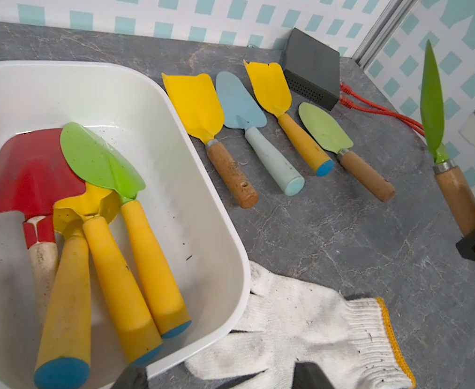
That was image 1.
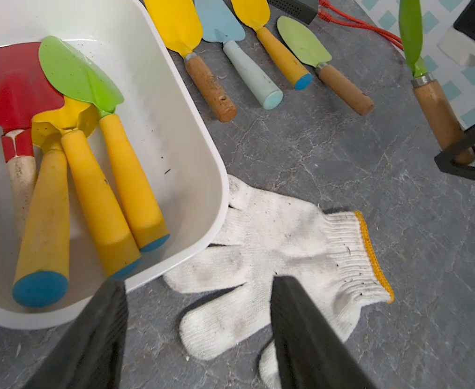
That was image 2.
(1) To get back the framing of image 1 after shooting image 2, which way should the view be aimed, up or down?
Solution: Up
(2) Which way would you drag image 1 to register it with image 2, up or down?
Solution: Up
